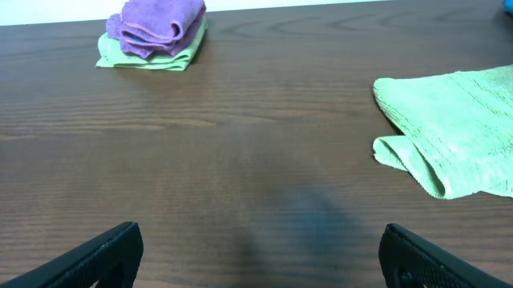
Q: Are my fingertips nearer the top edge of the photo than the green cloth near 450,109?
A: No.
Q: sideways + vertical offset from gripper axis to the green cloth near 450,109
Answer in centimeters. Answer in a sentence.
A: In the end effector's frame, pointing the fingers straight at the green cloth near 450,109 calls for a shift of 23.9 cm to the right and 2.9 cm down.
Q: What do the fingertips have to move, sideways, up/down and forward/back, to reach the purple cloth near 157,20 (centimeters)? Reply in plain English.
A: 14.0 cm to the left, 7.0 cm up and 33.1 cm forward from the fingertips.
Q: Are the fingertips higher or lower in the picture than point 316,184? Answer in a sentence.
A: The fingertips are lower in the picture.
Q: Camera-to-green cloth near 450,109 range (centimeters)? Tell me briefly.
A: Looks like 31.9 cm.
